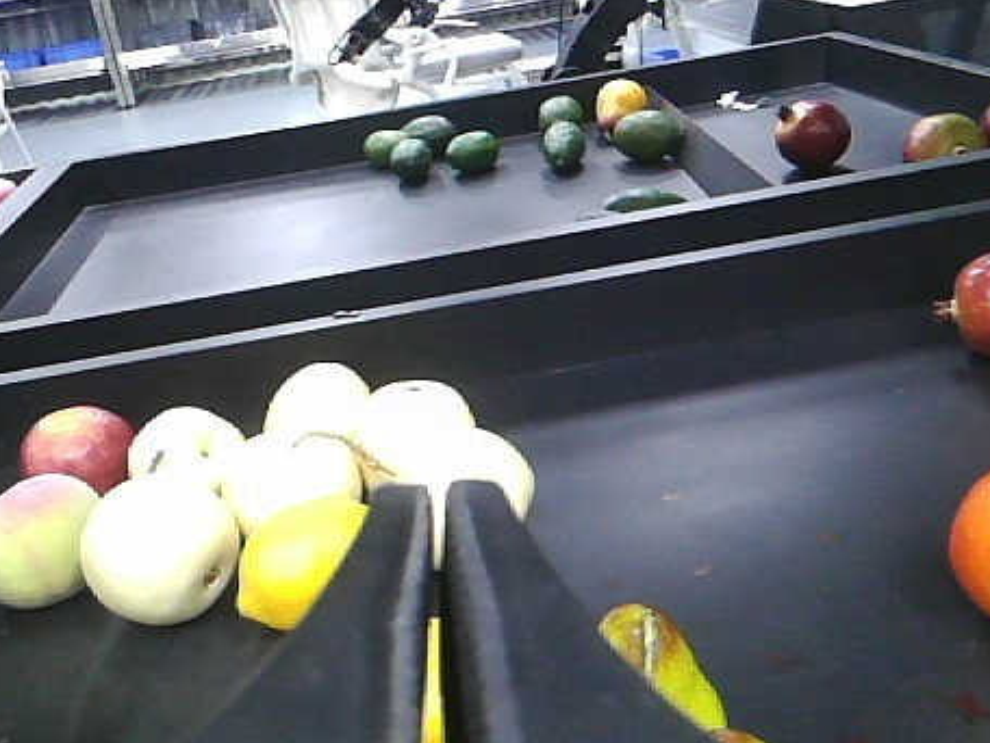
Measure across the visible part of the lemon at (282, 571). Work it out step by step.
Actual span ≈ 7.3 cm
Opposite edges: (256, 620), (323, 498)
Span in pixels = √((323 − 256)² + (620 − 498)²) = 139 px
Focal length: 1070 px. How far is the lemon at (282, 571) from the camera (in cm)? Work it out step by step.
Distance = focal length × actual span / span in pixels = 1070 × 7.3 / 139 = 56.2 cm
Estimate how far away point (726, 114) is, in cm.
154.8
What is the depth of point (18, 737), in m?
0.554
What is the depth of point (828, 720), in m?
0.478
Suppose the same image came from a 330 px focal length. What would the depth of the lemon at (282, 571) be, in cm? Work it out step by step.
Distance = focal length × actual span / span in pixels = 330 × 7.3 / 139 = 17.3 cm
